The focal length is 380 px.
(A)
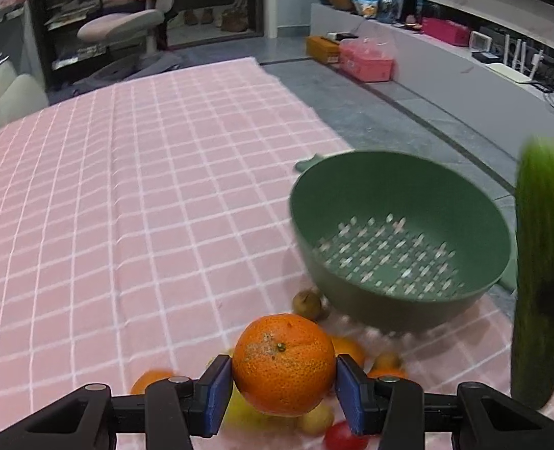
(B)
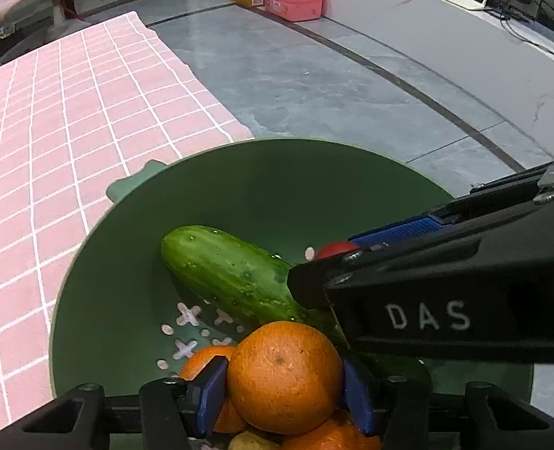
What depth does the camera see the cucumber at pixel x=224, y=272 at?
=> approx. 17.4 centimeters
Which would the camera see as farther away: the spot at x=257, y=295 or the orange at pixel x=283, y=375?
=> the spot at x=257, y=295
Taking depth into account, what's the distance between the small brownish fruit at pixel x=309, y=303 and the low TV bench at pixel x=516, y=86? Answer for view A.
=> approx. 145.6 centimeters
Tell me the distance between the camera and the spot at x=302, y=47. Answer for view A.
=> approx. 248.7 centimeters
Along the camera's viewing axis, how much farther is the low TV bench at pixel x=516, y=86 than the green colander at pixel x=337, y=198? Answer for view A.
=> approx. 85.5 centimeters
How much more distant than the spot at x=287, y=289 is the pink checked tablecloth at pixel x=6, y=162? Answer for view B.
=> approx. 16.9 centimeters
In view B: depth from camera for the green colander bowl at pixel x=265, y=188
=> approx. 21.2 centimeters
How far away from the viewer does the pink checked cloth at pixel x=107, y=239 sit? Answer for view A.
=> approx. 40.3 centimeters
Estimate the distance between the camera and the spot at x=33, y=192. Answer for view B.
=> approx. 30.3 centimeters
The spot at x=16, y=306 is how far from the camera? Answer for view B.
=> approx. 22.4 centimeters
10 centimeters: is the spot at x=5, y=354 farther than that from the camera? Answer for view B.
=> yes
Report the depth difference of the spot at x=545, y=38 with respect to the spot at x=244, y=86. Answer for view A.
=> approx. 45.7 centimeters
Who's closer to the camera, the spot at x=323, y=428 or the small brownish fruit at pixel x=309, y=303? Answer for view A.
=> the spot at x=323, y=428
